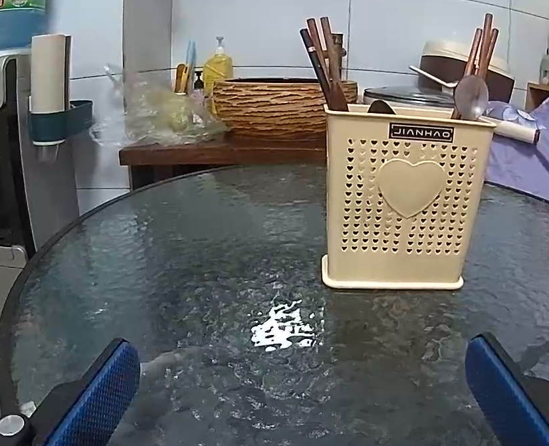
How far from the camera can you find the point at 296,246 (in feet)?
1.47

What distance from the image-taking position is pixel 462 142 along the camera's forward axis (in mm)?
297

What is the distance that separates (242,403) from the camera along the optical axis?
23.7 cm

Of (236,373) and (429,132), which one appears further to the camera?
(429,132)

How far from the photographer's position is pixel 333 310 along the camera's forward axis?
33.2cm

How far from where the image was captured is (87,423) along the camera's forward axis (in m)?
0.08

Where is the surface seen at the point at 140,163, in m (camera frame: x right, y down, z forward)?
(-0.325, -0.143, 0.942)

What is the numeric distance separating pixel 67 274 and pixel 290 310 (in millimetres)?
233

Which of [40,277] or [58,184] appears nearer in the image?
[40,277]

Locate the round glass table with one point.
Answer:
(238, 306)

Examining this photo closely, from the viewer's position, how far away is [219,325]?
31.4 cm

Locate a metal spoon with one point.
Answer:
(471,97)

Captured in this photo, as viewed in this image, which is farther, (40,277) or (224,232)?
(224,232)

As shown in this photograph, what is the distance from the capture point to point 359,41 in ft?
4.06

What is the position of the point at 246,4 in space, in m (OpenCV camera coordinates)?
(-0.101, -0.717, 1.208)

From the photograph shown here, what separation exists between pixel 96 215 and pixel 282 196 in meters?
0.27

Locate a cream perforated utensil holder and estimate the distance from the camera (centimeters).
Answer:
[408, 200], 32.1 centimeters

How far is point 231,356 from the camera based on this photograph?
27.8cm

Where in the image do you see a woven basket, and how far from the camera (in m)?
(272, 107), 0.918 m

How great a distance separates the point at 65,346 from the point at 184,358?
3.90 inches

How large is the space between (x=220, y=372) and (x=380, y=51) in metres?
1.25
